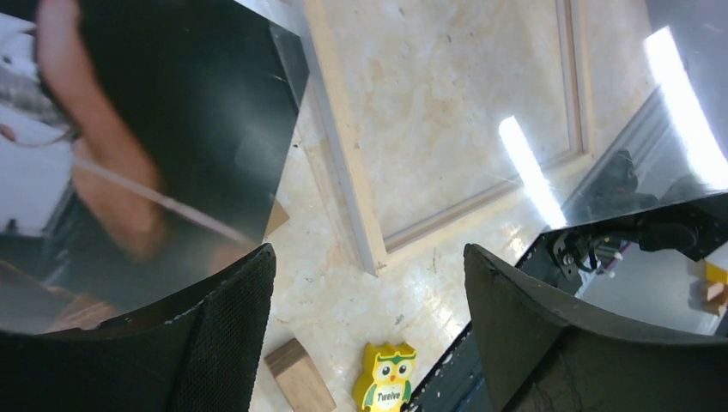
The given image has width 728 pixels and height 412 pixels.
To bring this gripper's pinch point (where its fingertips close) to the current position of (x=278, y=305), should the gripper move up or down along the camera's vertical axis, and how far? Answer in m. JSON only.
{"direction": "down", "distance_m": 0.060}

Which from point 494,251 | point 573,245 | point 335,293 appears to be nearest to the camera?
point 335,293

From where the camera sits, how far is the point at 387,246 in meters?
0.341

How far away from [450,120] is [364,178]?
0.112 m

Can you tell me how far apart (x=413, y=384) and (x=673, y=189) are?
360mm

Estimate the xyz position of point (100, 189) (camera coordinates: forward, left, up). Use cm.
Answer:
(22.3, 16.4, 1.0)

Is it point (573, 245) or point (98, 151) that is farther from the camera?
point (573, 245)

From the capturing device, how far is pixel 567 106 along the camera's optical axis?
449 mm

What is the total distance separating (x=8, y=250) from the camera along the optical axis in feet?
0.673

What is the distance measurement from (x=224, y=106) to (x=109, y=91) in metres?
0.065

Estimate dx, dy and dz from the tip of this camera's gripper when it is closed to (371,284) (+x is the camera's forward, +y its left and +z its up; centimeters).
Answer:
(18.9, -0.1, -5.2)

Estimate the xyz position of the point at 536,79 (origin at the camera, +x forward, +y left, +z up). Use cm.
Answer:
(41.5, -18.7, 14.3)

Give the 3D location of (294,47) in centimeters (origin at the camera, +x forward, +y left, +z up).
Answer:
(27.3, 5.6, 11.7)

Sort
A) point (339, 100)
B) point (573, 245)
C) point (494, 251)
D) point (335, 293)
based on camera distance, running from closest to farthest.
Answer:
point (339, 100), point (335, 293), point (494, 251), point (573, 245)

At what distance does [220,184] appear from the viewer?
25.7 cm

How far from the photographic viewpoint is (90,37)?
21.2 cm

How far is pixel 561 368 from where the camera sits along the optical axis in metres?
0.075

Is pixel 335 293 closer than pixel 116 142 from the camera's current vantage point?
No

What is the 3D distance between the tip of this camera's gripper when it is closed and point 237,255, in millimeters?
155

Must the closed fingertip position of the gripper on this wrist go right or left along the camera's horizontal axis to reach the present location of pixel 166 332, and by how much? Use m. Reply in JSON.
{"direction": "left", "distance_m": 0.037}

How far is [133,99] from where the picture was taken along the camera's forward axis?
0.226 metres

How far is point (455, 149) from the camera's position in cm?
36.7

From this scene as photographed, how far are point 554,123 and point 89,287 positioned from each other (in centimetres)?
47.2

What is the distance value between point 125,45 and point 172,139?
0.059 meters

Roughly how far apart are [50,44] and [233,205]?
134 millimetres

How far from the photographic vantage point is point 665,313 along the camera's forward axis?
0.660 m

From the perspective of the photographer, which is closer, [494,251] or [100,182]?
[100,182]
